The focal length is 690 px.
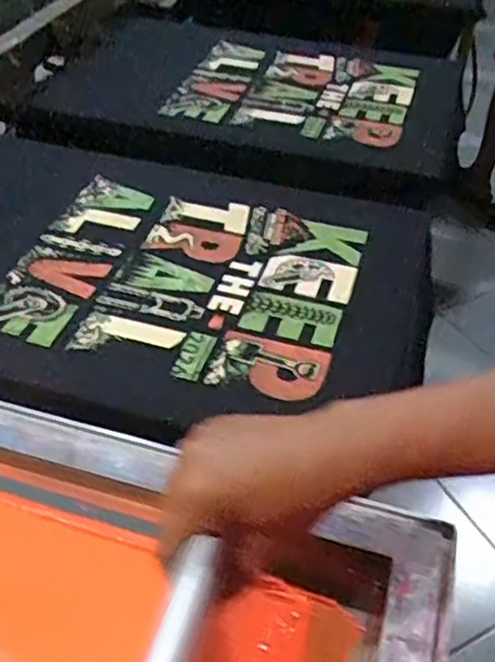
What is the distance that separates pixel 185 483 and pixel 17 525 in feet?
0.669

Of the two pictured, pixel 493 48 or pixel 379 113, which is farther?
pixel 493 48

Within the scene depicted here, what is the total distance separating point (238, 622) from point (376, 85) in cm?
88.6

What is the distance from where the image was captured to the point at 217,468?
362mm

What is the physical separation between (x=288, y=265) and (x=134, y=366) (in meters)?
0.212

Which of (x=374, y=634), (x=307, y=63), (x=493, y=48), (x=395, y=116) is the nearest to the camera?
(x=374, y=634)

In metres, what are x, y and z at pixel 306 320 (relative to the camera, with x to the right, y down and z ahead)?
(0.058, -0.011, 0.685)

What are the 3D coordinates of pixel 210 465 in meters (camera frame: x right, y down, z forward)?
(-0.020, 0.071, 0.365)

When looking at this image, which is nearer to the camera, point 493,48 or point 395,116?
point 395,116

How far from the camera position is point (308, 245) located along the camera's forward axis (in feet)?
2.549

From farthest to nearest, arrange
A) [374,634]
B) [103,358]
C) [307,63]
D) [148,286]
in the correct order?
[307,63] → [148,286] → [103,358] → [374,634]

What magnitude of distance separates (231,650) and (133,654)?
63mm

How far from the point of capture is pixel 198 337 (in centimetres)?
65.9

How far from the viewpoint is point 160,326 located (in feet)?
2.198

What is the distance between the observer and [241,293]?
714mm

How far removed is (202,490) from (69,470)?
20.3cm

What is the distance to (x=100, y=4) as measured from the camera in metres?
1.263

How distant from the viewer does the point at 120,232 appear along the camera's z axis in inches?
30.95

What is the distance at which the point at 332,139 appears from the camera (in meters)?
0.981

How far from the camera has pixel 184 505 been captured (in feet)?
1.184

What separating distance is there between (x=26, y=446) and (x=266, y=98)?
70.7 centimetres

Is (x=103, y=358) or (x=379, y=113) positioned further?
(x=379, y=113)

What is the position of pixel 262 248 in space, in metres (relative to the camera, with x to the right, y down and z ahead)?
(0.017, -0.093, 0.779)
